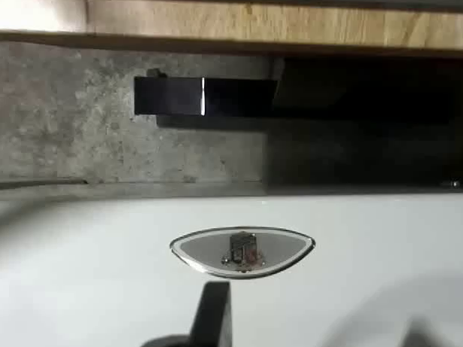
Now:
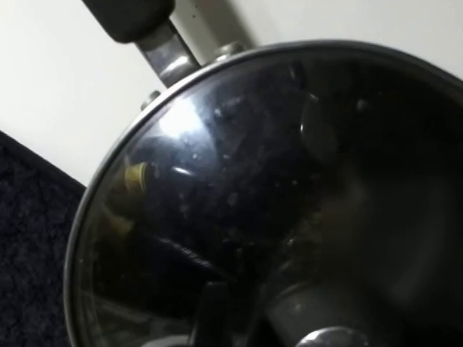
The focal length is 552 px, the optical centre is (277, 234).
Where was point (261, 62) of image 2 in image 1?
out of view
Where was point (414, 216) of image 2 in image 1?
out of view
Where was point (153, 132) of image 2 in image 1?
out of view
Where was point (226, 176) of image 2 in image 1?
out of view
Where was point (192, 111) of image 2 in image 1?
out of view
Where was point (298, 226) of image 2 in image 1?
out of view
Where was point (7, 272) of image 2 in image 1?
out of view
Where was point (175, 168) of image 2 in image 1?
out of view
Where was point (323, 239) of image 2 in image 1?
out of view
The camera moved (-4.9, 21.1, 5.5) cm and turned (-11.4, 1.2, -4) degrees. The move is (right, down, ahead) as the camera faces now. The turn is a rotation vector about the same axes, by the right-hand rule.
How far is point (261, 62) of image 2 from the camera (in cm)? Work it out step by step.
Same point in image 1: out of view, so can't triangulate
Depth ≈ 18.4 cm
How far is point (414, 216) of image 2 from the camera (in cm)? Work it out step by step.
Same point in image 1: out of view, so can't triangulate
Depth ≈ 19.9 cm
